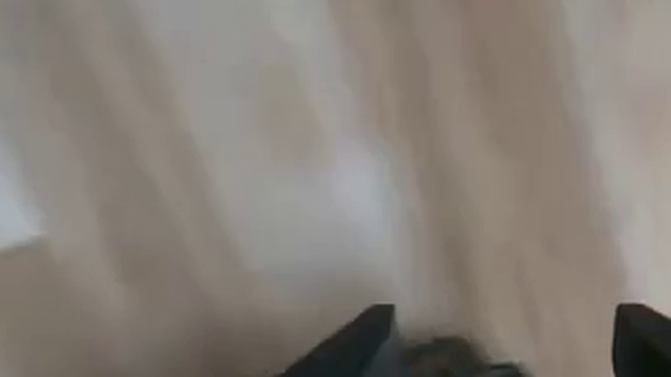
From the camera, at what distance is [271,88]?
0.207 metres

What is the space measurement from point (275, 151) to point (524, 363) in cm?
10.7

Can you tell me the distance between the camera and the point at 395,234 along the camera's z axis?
216 mm

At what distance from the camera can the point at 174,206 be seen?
217 millimetres

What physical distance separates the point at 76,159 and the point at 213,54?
51mm

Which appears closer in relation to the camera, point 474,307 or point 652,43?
point 652,43

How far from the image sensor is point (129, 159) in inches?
8.44

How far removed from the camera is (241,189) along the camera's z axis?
215mm

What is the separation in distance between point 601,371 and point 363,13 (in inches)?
5.56

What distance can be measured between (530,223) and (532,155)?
0.022m

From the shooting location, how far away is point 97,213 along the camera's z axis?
0.720 feet

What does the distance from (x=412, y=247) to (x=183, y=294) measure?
0.072 m

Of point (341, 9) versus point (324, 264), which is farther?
point (324, 264)

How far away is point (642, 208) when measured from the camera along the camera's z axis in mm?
209

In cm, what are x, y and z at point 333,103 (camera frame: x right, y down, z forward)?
(0.0, -2.5, 20.7)

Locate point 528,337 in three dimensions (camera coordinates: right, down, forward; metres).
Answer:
(0.064, 0.049, 0.223)

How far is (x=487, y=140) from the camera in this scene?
20.7 centimetres

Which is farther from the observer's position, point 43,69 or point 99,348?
point 99,348

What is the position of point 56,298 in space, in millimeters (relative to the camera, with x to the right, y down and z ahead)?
(-83, 34, 227)

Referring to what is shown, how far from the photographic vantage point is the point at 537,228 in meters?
0.213

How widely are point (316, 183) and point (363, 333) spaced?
122 mm
